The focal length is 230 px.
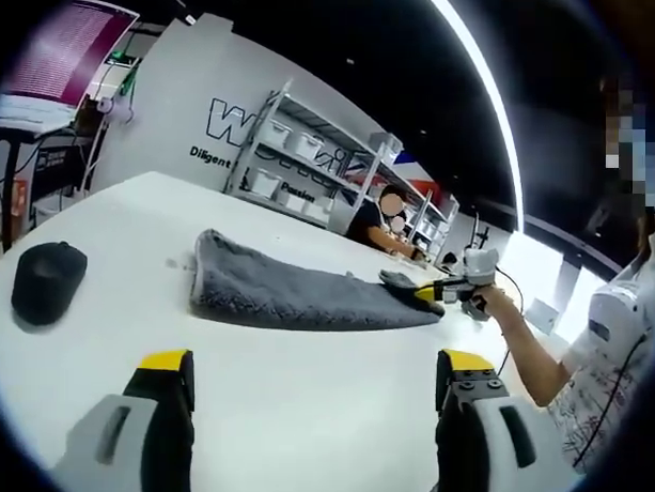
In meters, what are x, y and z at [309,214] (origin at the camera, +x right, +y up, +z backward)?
(-0.214, 0.370, -2.624)

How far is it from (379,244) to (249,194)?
1379mm

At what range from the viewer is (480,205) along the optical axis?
491.6cm

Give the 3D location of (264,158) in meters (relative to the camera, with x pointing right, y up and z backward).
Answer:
(-0.789, 1.101, -2.614)

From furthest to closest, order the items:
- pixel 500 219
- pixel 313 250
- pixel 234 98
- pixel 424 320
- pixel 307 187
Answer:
1. pixel 500 219
2. pixel 307 187
3. pixel 234 98
4. pixel 313 250
5. pixel 424 320

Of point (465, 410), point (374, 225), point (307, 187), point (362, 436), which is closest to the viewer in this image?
point (465, 410)

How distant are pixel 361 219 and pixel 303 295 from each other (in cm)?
152.9

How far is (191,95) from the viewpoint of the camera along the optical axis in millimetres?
1757

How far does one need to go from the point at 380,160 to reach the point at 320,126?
3.118 feet

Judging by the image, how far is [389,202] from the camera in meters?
1.865

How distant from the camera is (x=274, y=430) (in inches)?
4.05

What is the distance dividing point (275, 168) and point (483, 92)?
2.784 meters

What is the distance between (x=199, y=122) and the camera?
1981mm

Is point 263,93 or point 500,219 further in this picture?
point 500,219

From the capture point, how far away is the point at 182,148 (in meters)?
1.991

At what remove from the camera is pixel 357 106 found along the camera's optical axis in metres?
3.029

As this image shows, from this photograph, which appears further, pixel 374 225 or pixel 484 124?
pixel 484 124

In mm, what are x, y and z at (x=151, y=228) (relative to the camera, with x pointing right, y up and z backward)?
(-284, 30, -280)

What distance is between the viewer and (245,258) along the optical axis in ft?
1.033

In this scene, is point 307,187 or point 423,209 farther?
point 423,209

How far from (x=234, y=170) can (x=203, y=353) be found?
8.896 feet

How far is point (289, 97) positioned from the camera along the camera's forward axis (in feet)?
6.256

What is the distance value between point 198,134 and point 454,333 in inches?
111.04
